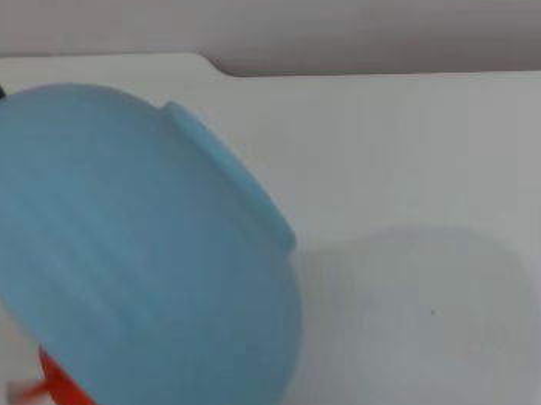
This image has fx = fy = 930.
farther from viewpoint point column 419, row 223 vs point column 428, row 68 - point column 428, row 68
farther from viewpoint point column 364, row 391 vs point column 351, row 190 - point column 351, row 190
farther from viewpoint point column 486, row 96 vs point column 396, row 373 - point column 486, row 96
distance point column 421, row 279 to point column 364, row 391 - 62 mm
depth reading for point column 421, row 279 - 437 mm
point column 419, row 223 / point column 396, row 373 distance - 85 mm
